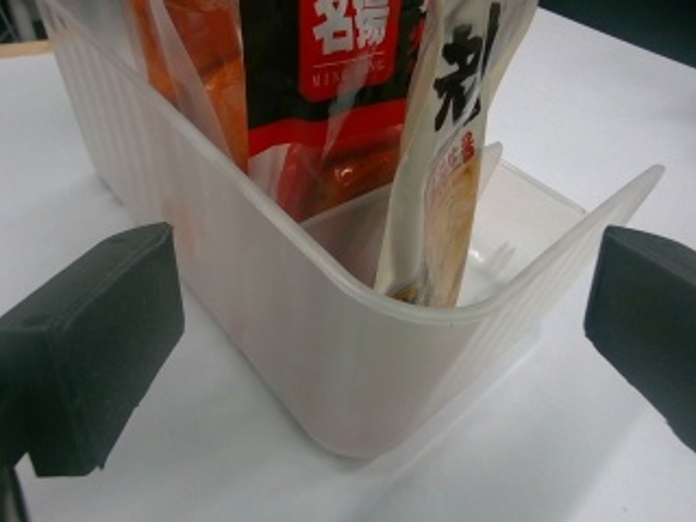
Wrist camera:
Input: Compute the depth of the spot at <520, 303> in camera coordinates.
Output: About 11.9 centimeters
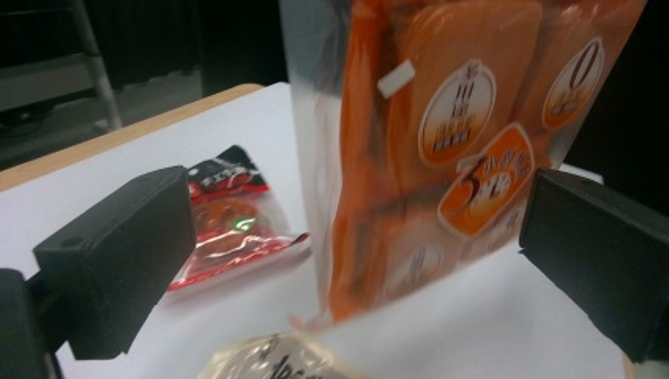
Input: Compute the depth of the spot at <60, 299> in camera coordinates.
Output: About 5.6 centimeters
